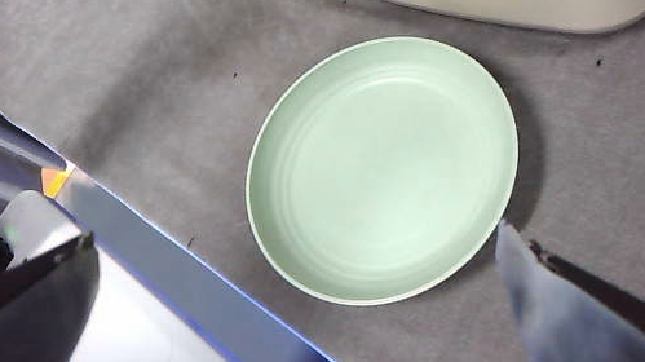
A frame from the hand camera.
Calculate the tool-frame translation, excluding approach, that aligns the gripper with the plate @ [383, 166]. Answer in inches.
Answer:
Go 2.2 inches right and 3.9 inches down.
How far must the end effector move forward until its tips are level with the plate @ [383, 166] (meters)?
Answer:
Something like 0.264 meters.
